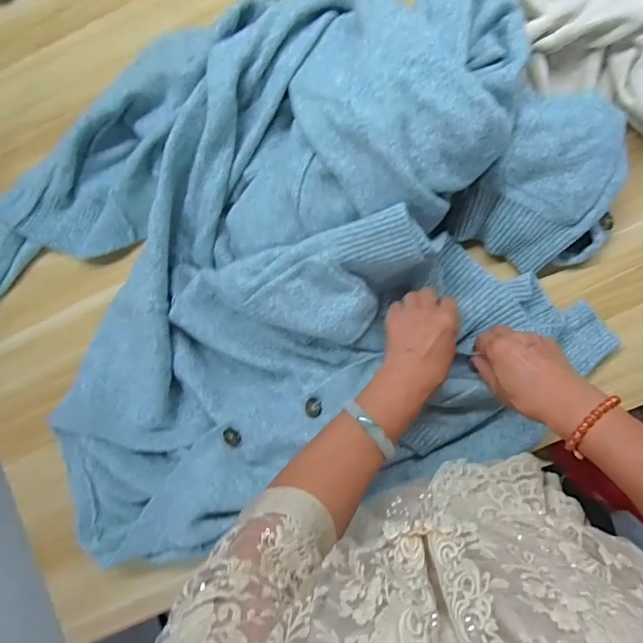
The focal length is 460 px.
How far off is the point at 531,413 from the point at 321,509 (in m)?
0.205

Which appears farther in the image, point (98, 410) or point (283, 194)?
point (98, 410)

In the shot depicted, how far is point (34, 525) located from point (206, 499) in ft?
1.019

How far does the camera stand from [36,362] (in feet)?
2.227

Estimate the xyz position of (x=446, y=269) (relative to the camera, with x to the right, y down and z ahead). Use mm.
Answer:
(155, -66, 544)

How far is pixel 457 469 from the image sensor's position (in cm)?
46.6

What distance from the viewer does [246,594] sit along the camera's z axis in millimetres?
310

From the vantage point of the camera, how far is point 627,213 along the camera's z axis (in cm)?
52.2

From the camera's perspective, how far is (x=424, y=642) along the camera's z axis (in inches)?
9.70

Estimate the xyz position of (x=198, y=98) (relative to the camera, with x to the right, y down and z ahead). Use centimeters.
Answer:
(-14.2, -26.4, 53.3)

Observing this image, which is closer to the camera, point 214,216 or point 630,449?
point 630,449

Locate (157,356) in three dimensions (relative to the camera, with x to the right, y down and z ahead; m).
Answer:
(-0.189, 0.037, 0.561)

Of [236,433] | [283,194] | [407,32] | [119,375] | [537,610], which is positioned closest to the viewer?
[537,610]

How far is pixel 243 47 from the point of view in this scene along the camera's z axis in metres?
0.491

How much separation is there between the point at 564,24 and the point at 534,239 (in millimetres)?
255

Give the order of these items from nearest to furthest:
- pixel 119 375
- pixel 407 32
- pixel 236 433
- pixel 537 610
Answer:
pixel 537 610
pixel 407 32
pixel 236 433
pixel 119 375

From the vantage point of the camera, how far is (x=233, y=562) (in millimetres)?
325

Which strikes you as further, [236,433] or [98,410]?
[98,410]

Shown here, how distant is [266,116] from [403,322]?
282 mm

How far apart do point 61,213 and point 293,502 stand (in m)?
0.508

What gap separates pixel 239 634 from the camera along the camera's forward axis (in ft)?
0.933

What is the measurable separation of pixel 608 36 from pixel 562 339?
0.356m

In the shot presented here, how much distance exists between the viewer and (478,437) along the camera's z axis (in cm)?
53.9
